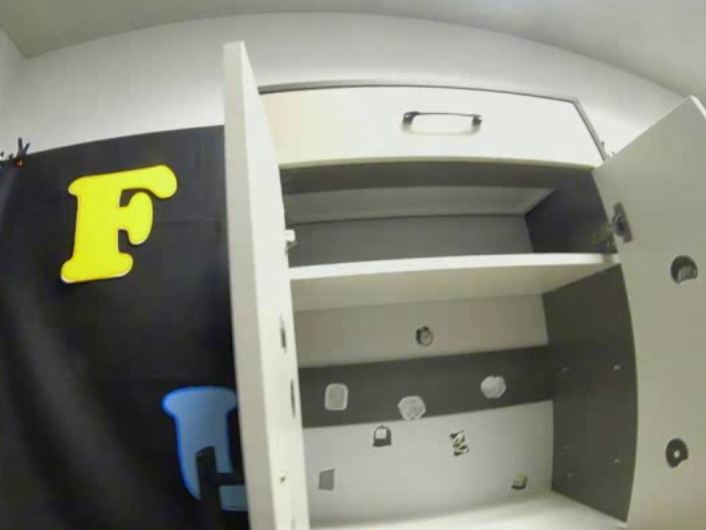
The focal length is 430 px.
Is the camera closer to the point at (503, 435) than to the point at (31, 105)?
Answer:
Yes
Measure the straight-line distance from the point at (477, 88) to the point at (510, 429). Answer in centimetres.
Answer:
69.6 cm or so.
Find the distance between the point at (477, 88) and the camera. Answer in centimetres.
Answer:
Maybe 62.7 cm.
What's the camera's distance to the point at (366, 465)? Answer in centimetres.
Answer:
70.5 cm or so.
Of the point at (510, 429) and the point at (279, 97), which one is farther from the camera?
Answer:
Looks like the point at (510, 429).
